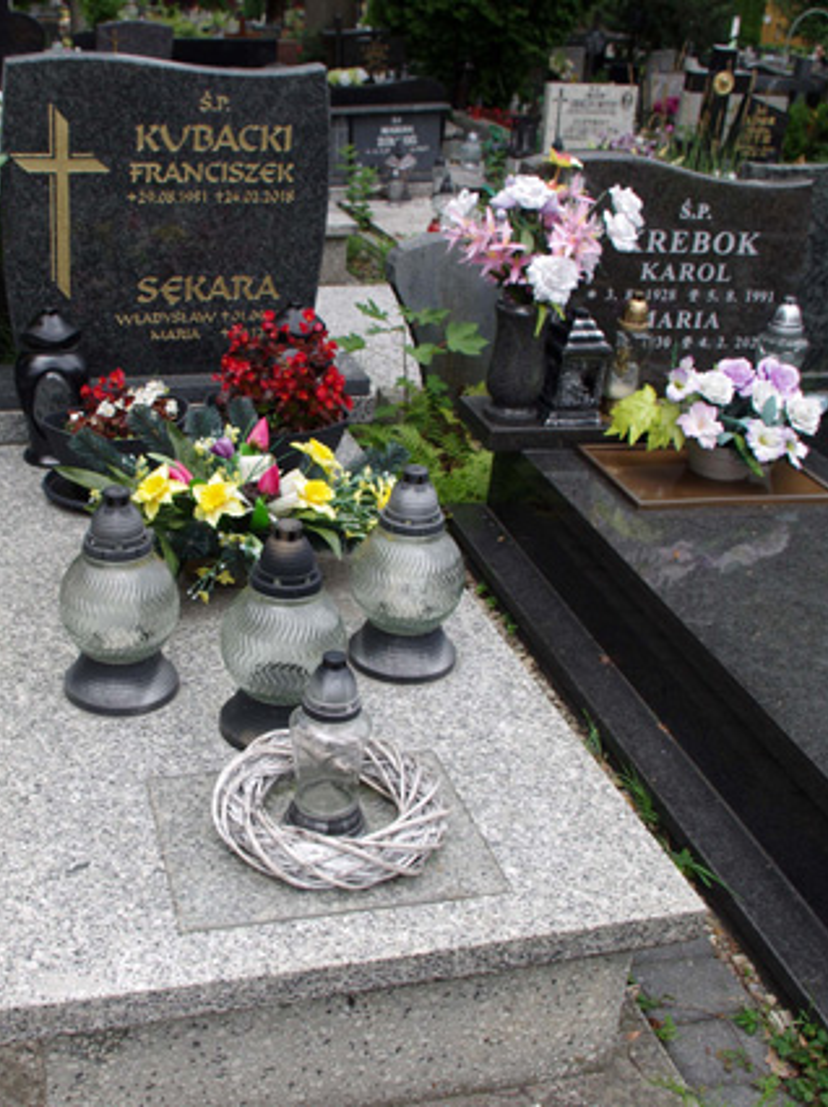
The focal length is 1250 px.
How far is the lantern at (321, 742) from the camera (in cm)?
163.5
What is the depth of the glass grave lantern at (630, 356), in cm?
290.6
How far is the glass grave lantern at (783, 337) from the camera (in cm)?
322.5
